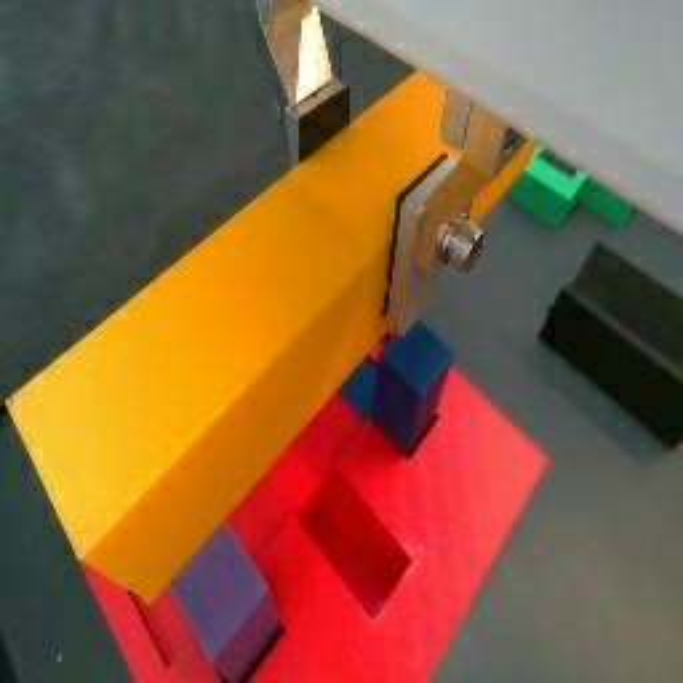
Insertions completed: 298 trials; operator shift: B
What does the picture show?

It shows a gripper holding a yellow-orange block over a red slotted board, with other colored blocks around.

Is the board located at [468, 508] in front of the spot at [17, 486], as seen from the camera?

Yes.

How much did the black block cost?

I can't tell the black block's price from the photo.

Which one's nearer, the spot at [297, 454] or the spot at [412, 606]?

The spot at [412, 606].

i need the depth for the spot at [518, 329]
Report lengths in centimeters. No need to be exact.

Around 38 cm.

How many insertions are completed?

298 trials have been completed.

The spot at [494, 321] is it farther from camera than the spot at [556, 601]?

Yes.

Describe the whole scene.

A metal gripper holds a long yellow-orange block above a red board with rectangular slots. Blue and purple blocks stand in the board, and a black block and a green piece lie nearby on a dark grey surface.

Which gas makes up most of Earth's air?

Nitrogen makes up most of Earth's air.

